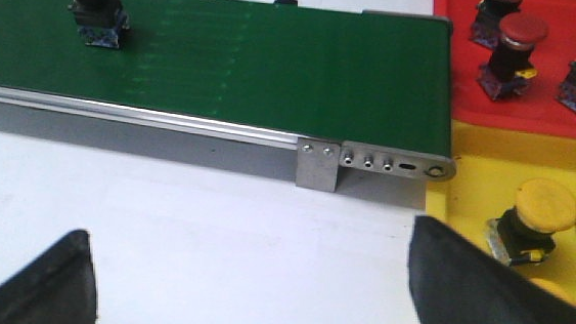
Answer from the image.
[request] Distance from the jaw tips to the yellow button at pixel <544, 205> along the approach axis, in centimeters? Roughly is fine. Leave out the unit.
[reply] 19
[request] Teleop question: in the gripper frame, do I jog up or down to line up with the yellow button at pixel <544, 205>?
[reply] down
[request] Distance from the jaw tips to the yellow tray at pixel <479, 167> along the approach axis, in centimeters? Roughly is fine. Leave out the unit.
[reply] 29
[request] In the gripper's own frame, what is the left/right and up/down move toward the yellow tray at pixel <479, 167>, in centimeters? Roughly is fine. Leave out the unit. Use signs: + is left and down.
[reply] -19, 12
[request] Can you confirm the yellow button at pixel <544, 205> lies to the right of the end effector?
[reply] yes
